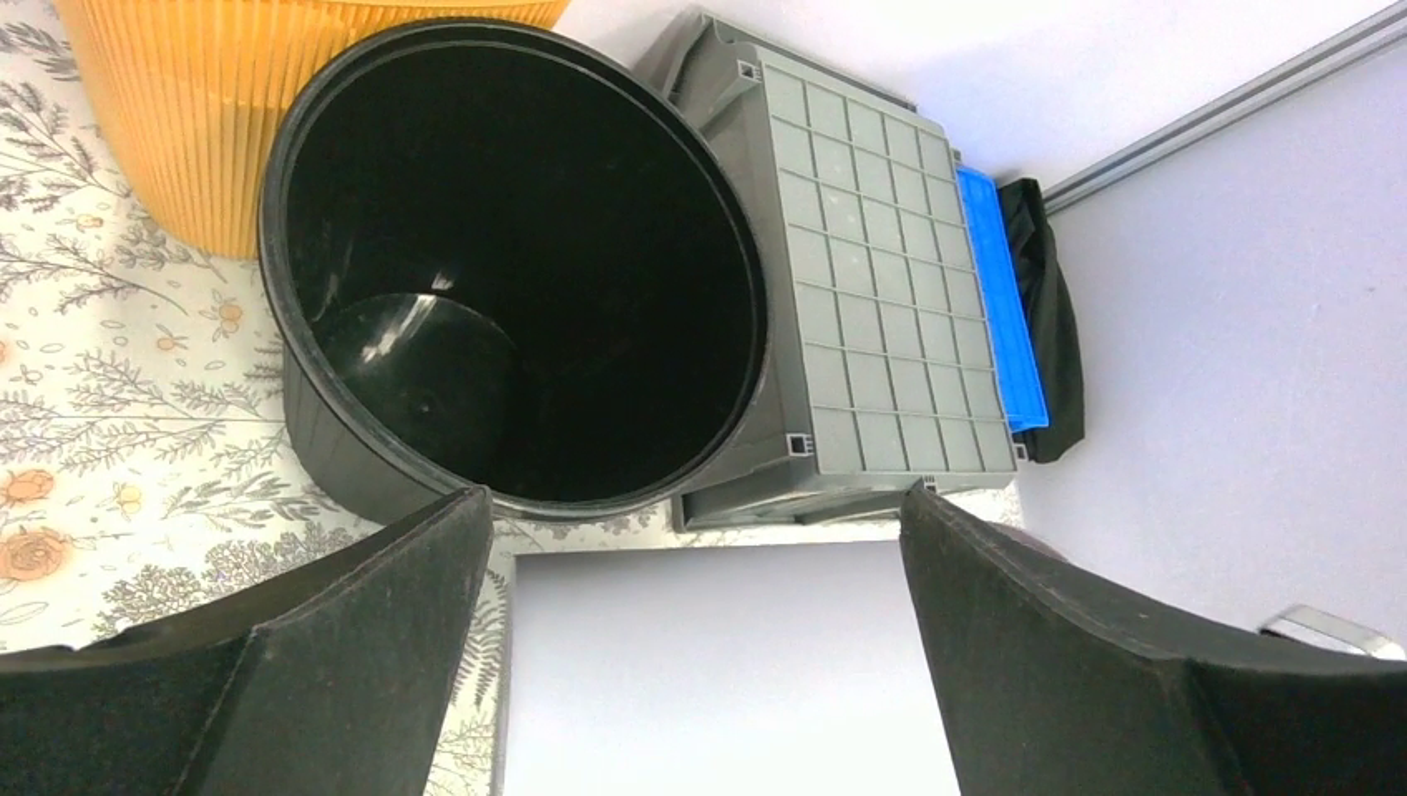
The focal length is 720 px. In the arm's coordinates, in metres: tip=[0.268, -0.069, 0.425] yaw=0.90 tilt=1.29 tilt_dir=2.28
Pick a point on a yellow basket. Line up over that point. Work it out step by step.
Yellow basket: at (198, 67)
Spot straight below the gripper: (359, 614)
Error right in the image ~ -0.133 m
Error up in the image ~ 0.210 m
Image right, in the arm's axes = (cos(yaw), sin(yaw)) = (cos(0.90), sin(0.90)) = (0.622, 0.783)
Image up, in the arm's axes = (-sin(yaw), cos(yaw)) = (-0.783, 0.622)
Move = error right * image right + error up * image up = -0.133 * (0.622, 0.783) + 0.210 * (-0.783, 0.622) = (-0.247, 0.026) m
New position = tip + move = (0.268, -0.069) + (-0.247, 0.026) = (0.021, -0.043) m
Length of the move = sqrt((-0.247)**2 + 0.026**2) = 0.248 m
Lined up before moving (within 0.02 m)? 0.248 >= 0.02, so no
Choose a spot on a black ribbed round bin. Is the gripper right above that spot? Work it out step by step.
Black ribbed round bin: at (510, 249)
Spot straight below the gripper: (359, 614)
Error right in the image ~ 0.041 m
Error up in the image ~ 0.239 m
Image right, in the arm's axes = (cos(yaw), sin(yaw)) = (cos(0.90), sin(0.90)) = (0.622, 0.783)
Image up, in the arm's axes = (-sin(yaw), cos(yaw)) = (-0.783, 0.622)
Move = error right * image right + error up * image up = 0.041 * (0.622, 0.783) + 0.239 * (-0.783, 0.622) = (-0.162, 0.181) m
New position = tip + move = (0.268, -0.069) + (-0.162, 0.181) = (0.106, 0.112) m
Length of the move = sqrt((-0.162)**2 + 0.181**2) = 0.243 m
Lined up (within 0.02 m)? 0.243 >= 0.02, so no
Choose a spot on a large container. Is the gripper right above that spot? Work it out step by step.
Large container: at (876, 415)
Spot straight below the gripper: (359, 614)
Error right in the image ~ 0.330 m
Error up in the image ~ 0.158 m
Image right, in the arm's axes = (cos(yaw), sin(yaw)) = (cos(0.90), sin(0.90)) = (0.622, 0.783)
Image up, in the arm's axes = (-sin(yaw), cos(yaw)) = (-0.783, 0.622)
Move = error right * image right + error up * image up = 0.330 * (0.622, 0.783) + 0.158 * (-0.783, 0.622) = (0.082, 0.357) m
New position = tip + move = (0.268, -0.069) + (0.082, 0.357) = (0.350, 0.288) m
Length of the move = sqrt(0.082**2 + 0.357**2) = 0.366 m
Lined up (within 0.02 m)? 0.366 >= 0.02, so no
